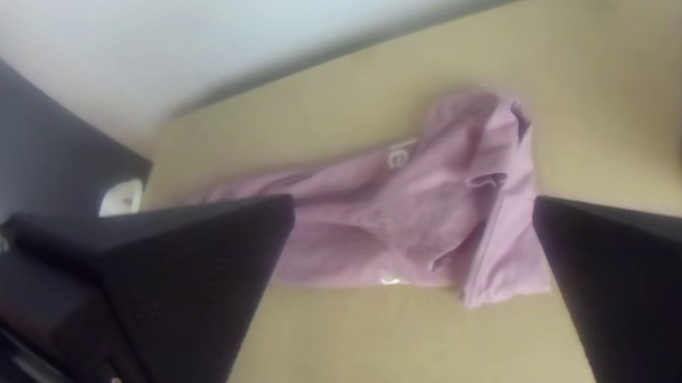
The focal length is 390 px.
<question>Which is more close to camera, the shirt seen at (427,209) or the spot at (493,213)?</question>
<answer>the spot at (493,213)</answer>
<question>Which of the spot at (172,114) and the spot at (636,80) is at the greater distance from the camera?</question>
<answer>the spot at (172,114)</answer>
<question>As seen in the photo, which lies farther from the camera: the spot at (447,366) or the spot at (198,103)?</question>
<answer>the spot at (198,103)</answer>
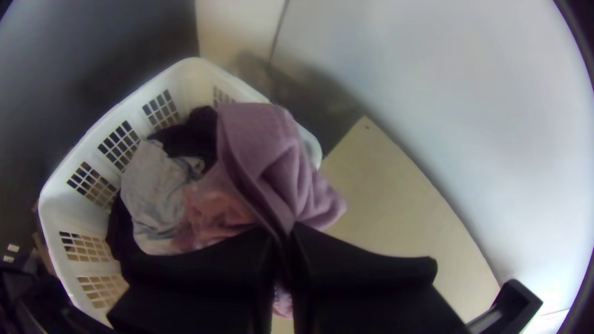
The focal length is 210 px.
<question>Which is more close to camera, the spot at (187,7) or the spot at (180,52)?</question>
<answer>the spot at (187,7)</answer>
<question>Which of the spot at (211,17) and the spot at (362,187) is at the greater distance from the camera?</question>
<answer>the spot at (211,17)</answer>
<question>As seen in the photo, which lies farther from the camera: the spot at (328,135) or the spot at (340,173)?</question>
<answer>the spot at (328,135)</answer>
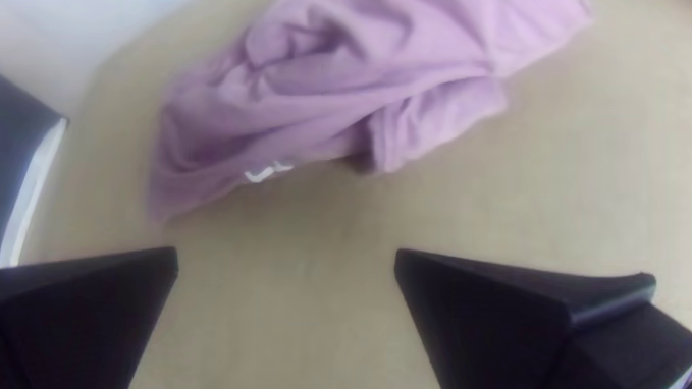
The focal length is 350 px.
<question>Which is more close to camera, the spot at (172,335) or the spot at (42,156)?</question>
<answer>the spot at (172,335)</answer>
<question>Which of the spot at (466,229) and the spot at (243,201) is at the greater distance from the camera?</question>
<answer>the spot at (243,201)</answer>
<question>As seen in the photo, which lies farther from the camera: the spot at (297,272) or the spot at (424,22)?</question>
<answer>the spot at (297,272)</answer>
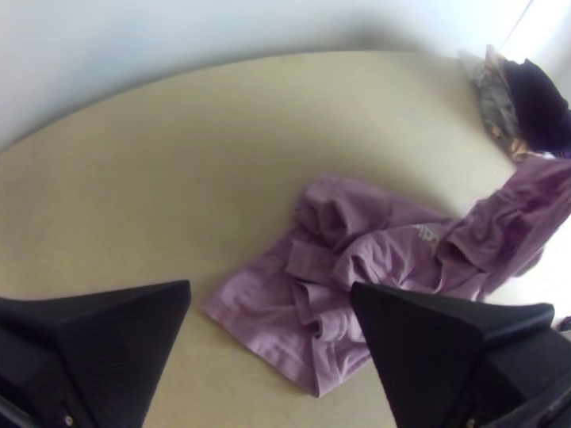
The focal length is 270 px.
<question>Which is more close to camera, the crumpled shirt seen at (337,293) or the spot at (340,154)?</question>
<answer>the crumpled shirt seen at (337,293)</answer>
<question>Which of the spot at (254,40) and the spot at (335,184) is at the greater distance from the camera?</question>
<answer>the spot at (254,40)</answer>
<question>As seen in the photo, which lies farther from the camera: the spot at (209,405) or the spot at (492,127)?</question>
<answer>the spot at (492,127)</answer>
